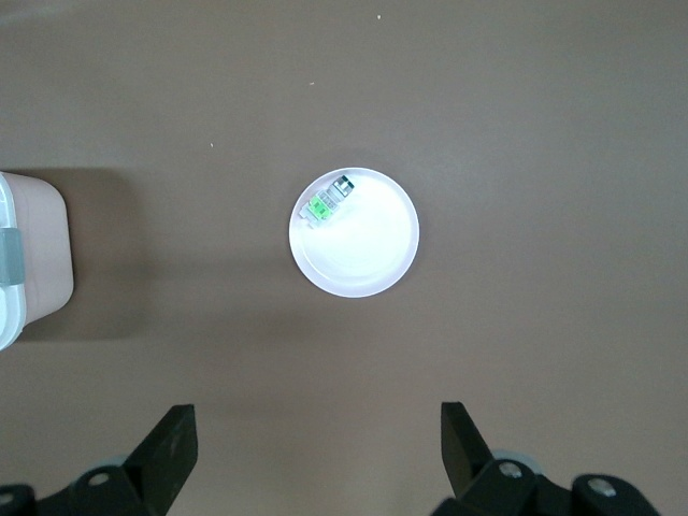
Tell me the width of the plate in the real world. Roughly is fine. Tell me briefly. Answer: Roughly 7 inches.
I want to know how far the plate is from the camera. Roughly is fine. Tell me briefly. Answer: That's 24 inches.
